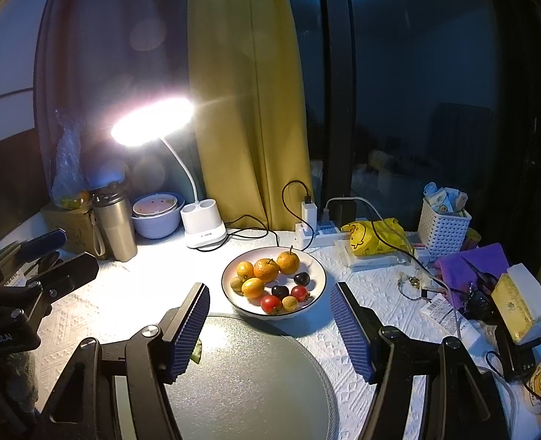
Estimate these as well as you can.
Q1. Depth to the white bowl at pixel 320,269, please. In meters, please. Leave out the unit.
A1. 0.400

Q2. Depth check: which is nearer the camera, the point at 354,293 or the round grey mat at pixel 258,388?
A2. round grey mat at pixel 258,388

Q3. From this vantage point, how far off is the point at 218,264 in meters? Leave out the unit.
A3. 0.461

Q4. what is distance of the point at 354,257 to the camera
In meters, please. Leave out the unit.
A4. 0.430

